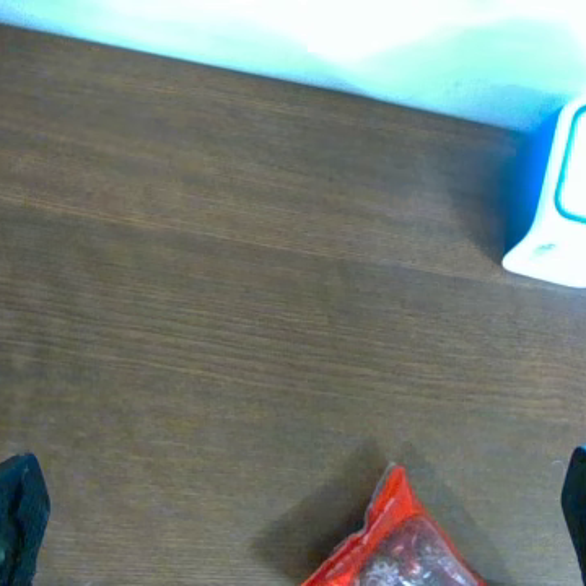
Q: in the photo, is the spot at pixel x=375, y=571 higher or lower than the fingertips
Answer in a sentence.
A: In the photo, the spot at pixel x=375, y=571 appears lower than the fingertips.
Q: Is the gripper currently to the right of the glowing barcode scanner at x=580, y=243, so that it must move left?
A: No
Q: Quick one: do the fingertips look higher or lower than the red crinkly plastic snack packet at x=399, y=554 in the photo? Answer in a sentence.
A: In the photo, the fingertips appear higher than the red crinkly plastic snack packet at x=399, y=554.
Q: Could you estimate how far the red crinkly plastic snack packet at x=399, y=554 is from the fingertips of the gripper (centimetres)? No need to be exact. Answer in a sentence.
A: The distance from the fingertips to the red crinkly plastic snack packet at x=399, y=554 is 27 cm.
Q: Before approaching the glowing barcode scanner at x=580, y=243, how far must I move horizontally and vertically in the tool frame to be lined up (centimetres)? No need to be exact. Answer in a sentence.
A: Aligning the claw with the glowing barcode scanner at x=580, y=243 in gripper coordinates takes 20 cm to the right and 6 cm down.
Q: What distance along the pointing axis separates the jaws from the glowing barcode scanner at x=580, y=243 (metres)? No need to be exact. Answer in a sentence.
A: The approach-axis offset between the TCP and the glowing barcode scanner at x=580, y=243 is 0.29 m.
